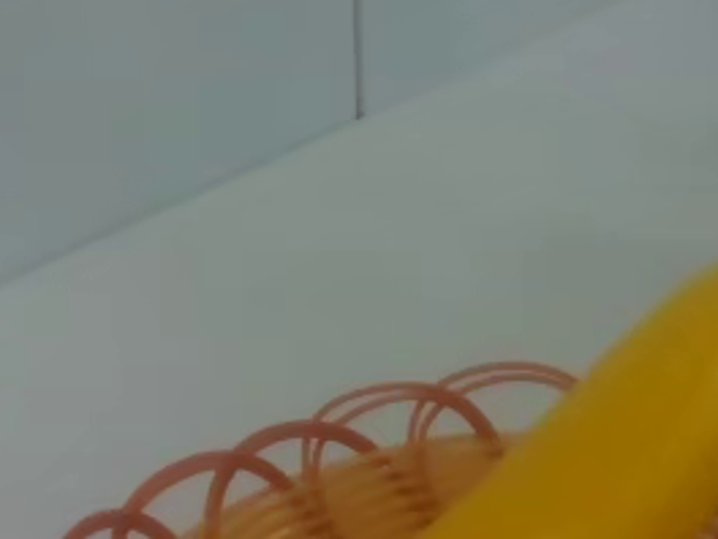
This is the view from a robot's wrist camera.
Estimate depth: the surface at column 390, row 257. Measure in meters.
roughly 0.571 m

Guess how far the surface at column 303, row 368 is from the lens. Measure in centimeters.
roughly 49.4 cm

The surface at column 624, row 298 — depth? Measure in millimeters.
roughly 538 mm

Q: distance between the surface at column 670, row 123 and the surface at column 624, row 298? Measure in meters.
roughly 0.173 m

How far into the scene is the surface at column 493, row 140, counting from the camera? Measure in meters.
roughly 0.678 m

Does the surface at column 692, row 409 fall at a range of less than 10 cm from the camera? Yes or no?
no

